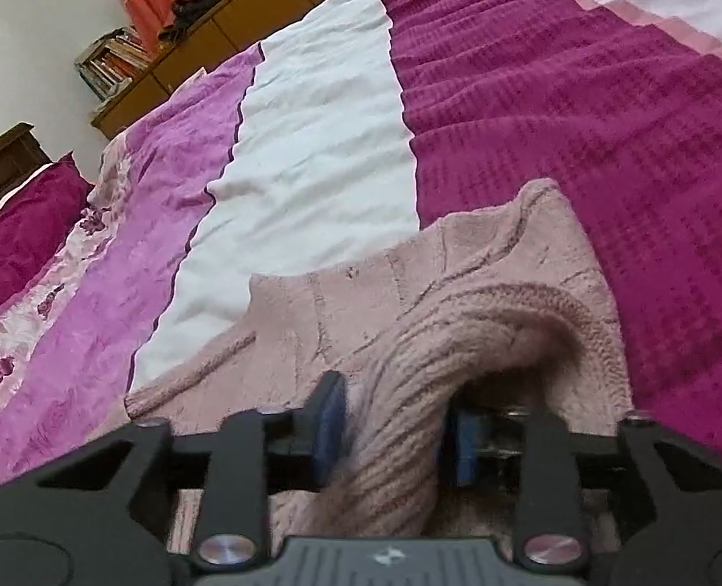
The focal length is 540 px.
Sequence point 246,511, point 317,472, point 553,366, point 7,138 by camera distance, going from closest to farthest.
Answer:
point 246,511 < point 317,472 < point 553,366 < point 7,138

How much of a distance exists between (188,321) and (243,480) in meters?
0.379

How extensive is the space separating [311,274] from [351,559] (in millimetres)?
259

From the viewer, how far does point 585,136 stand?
0.794 ft

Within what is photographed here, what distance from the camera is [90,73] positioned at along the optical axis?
2464 mm

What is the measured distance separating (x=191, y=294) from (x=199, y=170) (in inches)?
17.19

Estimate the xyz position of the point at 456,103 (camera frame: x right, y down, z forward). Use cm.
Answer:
(6.8, -13.6, 37.4)

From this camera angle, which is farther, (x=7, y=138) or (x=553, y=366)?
(x=7, y=138)

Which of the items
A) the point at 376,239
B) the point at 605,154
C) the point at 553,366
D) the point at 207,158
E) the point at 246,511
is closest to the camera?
the point at 246,511

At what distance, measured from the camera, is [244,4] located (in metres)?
2.115

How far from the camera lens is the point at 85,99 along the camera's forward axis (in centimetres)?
245.1

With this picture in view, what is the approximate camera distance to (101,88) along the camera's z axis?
98.34 inches

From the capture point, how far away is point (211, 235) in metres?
0.570

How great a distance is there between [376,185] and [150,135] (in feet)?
3.250

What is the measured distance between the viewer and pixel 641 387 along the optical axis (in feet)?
0.477

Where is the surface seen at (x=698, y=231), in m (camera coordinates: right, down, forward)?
(0.118, -0.020, 0.167)

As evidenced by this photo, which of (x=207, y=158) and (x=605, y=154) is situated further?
(x=207, y=158)

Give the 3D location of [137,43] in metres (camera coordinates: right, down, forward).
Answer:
(-1.145, -1.235, 2.406)

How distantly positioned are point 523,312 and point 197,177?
77.1cm

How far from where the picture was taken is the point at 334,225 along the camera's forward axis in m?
0.372

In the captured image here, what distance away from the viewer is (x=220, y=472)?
77 millimetres

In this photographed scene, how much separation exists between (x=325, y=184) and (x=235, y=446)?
356mm

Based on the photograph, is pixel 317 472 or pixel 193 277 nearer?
pixel 317 472
